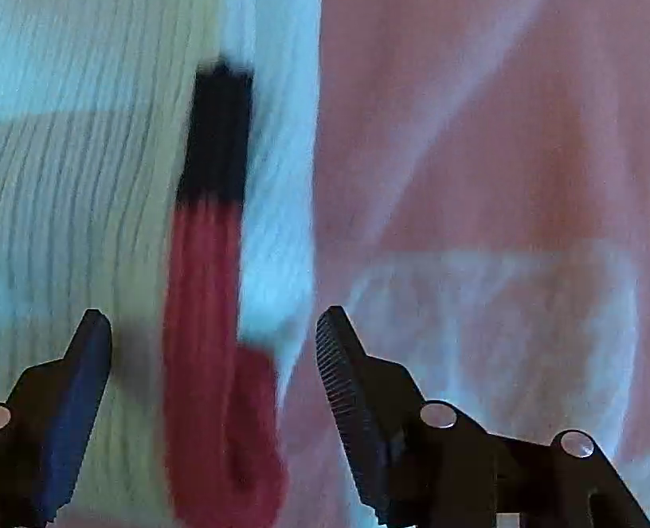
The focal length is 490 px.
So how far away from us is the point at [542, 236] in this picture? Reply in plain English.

The point at [542, 236] lies at roughly 179 millimeters from the camera.

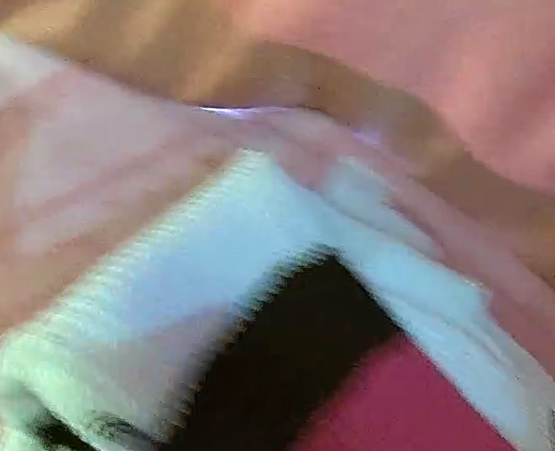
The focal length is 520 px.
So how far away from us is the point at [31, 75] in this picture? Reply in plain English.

The point at [31, 75] lies at roughly 273 millimeters from the camera.

